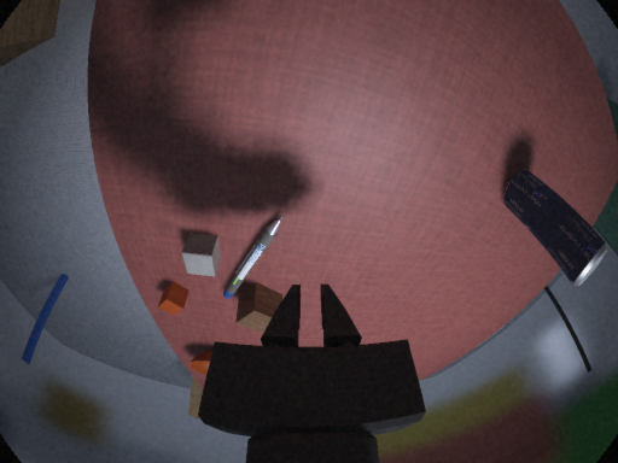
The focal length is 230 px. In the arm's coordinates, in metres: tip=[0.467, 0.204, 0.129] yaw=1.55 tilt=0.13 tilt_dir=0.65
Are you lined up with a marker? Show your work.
Marker: pixel (252, 257)
Spot straight below the gripper: (303, 222)
Gap right in the image: about -0.047 m
Gap up in the image: about -0.028 m
Image right, in the arm's axes = (cos(yaw), sin(yaw)) = (cos(1.55), sin(1.55)) = (0.021, 1.000)
Image up, in the arm's axes = (-sin(yaw), cos(yaw)) = (-1.000, 0.021)
Move = gap right * image right + gap up * image up = -0.047 * (0.021, 1.000) + (-0.028) * (-1.000, 0.021) = (0.027, -0.048) m
Target = tip + move = (0.467, 0.204) + (0.027, -0.048) = (0.494, 0.156) m
Length of the move = sqrt(0.027^2 + (-0.048)^2) = 0.055 m
Lined up (within 0.02 m)? 0.055 >= 0.02, so no
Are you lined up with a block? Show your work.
Block: pixel (202, 255)
Spot straight below the gripper: (303, 222)
Gap right in the image: about -0.087 m
Gap up in the image: about -0.007 m
Image right, in the arm's axes = (cos(yaw), sin(yaw)) = (cos(1.55), sin(1.55)) = (0.021, 1.000)
Image up, in the arm's axes = (-sin(yaw), cos(yaw)) = (-1.000, 0.021)
Move = gap right * image right + gap up * image up = -0.087 * (0.021, 1.000) + (-0.007) * (-1.000, 0.021) = (0.005, -0.087) m
Target = tip + move = (0.467, 0.204) + (0.005, -0.087) = (0.472, 0.117) m
Length of the move = sqrt(0.005^2 + (-0.087)^2) = 0.087 m
Lined up (within 0.02 m)? 0.087 >= 0.02, so no
